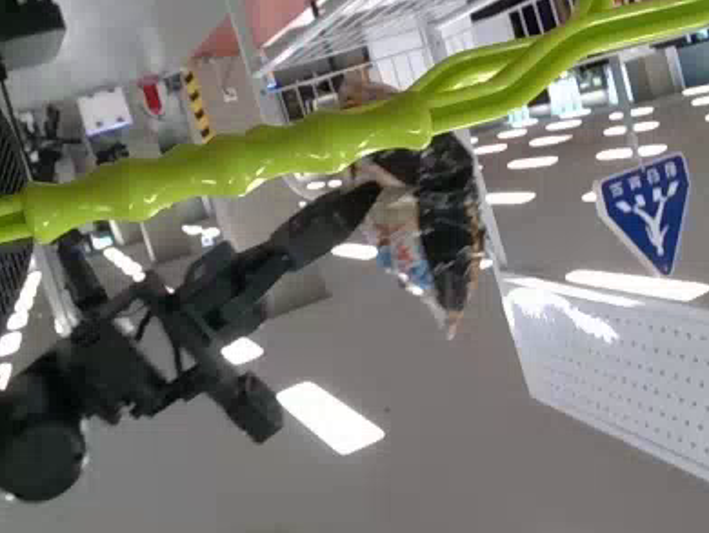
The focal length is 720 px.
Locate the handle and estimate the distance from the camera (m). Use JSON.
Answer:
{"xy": [239, 159], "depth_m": 0.164}

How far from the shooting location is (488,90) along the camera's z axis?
7.01 inches

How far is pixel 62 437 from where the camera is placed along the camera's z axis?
49.1cm

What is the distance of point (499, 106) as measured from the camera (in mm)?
178

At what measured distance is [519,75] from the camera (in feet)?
0.579

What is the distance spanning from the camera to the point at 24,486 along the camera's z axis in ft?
1.582

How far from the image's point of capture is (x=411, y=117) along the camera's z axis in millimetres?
173
